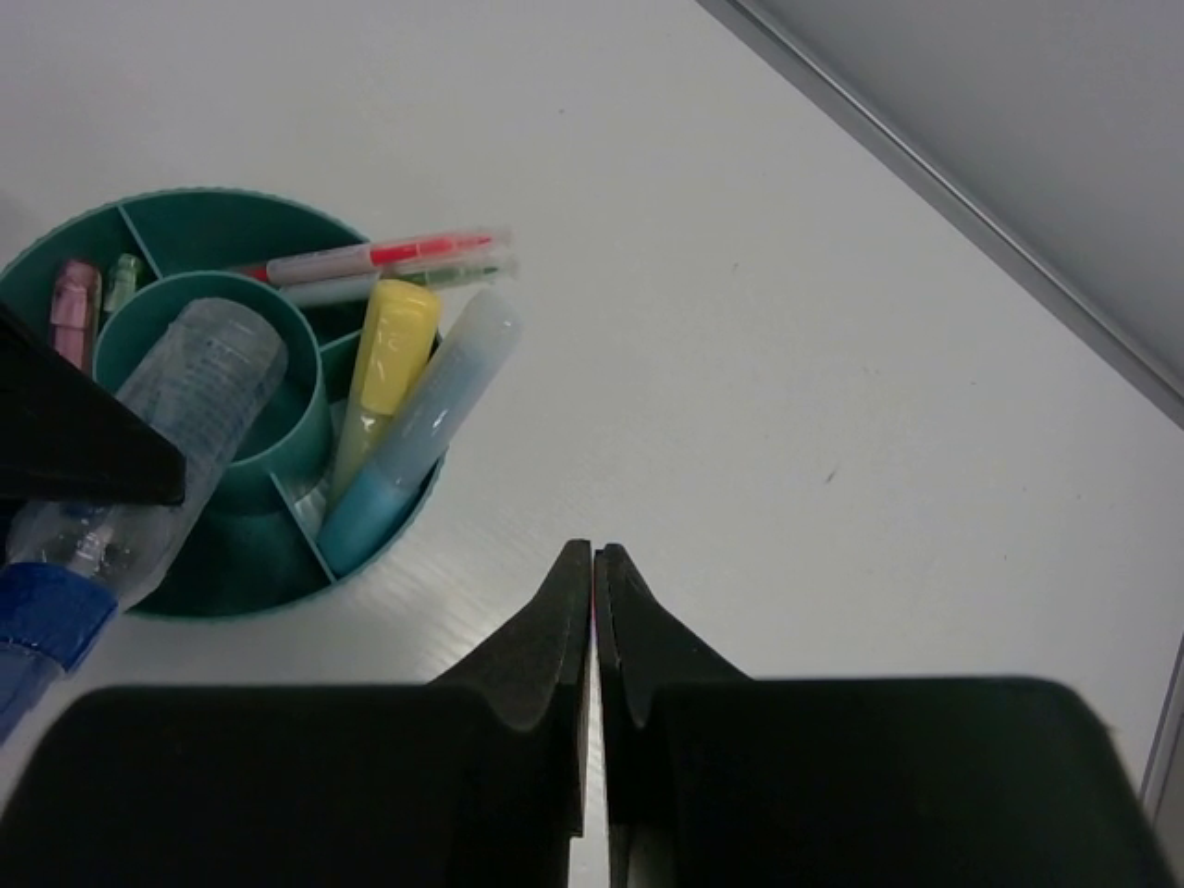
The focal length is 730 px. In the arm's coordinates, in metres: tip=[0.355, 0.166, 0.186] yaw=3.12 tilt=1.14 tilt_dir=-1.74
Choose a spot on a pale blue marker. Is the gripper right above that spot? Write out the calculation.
Pale blue marker: at (419, 444)
Spot straight below the gripper: (466, 611)
Offset right in the image ≈ -0.030 m
Offset up in the image ≈ 0.049 m
Image right, in the arm's axes = (cos(yaw), sin(yaw)) = (cos(3.12), sin(3.12)) = (-1.000, 0.022)
Image up, in the arm's axes = (-sin(yaw), cos(yaw)) = (-0.022, -1.000)
Move = offset right * image right + offset up * image up = -0.030 * (-1.000, 0.022) + 0.049 * (-0.022, -1.000) = (0.029, -0.050) m
Target = tip + move = (0.355, 0.166) + (0.029, -0.050) = (0.384, 0.116) m
Distance to move = sqrt(0.029^2 + (-0.050)^2) = 0.058 m
Lined up (within 0.02 m)? 0.058 >= 0.02, so no
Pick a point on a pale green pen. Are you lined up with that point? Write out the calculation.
Pale green pen: at (419, 280)
Spot straight below the gripper: (466, 611)
Offset right in the image ≈ -0.034 m
Offset up in the image ≈ 0.106 m
Image right, in the arm's axes = (cos(yaw), sin(yaw)) = (cos(3.12), sin(3.12)) = (-1.000, 0.022)
Image up, in the arm's axes = (-sin(yaw), cos(yaw)) = (-0.022, -1.000)
Move = offset right * image right + offset up * image up = -0.034 * (-1.000, 0.022) + 0.106 * (-0.022, -1.000) = (0.032, -0.107) m
Target = tip + move = (0.355, 0.166) + (0.032, -0.107) = (0.387, 0.059) m
Distance to move = sqrt(0.032^2 + (-0.107)^2) = 0.112 m
Lined up (within 0.02 m)? 0.112 >= 0.02, so no
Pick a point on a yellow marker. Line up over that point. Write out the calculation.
Yellow marker: at (385, 361)
Spot straight below the gripper: (466, 611)
Offset right in the image ≈ -0.044 m
Offset up in the image ≈ 0.078 m
Image right, in the arm's axes = (cos(yaw), sin(yaw)) = (cos(3.12), sin(3.12)) = (-1.000, 0.022)
Image up, in the arm's axes = (-sin(yaw), cos(yaw)) = (-0.022, -1.000)
Move = offset right * image right + offset up * image up = -0.044 * (-1.000, 0.022) + 0.078 * (-0.022, -1.000) = (0.042, -0.079) m
Target = tip + move = (0.355, 0.166) + (0.042, -0.079) = (0.397, 0.087) m
Distance to move = sqrt(0.042^2 + (-0.079)^2) = 0.089 m
Already lined up (within 0.02 m)? 0.089 >= 0.02, so no
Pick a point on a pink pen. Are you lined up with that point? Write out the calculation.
Pink pen: at (378, 254)
Spot straight below the gripper: (466, 611)
Offset right in the image ≈ -0.049 m
Offset up in the image ≈ 0.116 m
Image right, in the arm's axes = (cos(yaw), sin(yaw)) = (cos(3.12), sin(3.12)) = (-1.000, 0.022)
Image up, in the arm's axes = (-sin(yaw), cos(yaw)) = (-0.022, -1.000)
Move = offset right * image right + offset up * image up = -0.049 * (-1.000, 0.022) + 0.116 * (-0.022, -1.000) = (0.046, -0.117) m
Target = tip + move = (0.355, 0.166) + (0.046, -0.117) = (0.401, 0.049) m
Distance to move = sqrt(0.046^2 + (-0.117)^2) = 0.126 m
Lined up (within 0.02 m)? 0.126 >= 0.02, so no
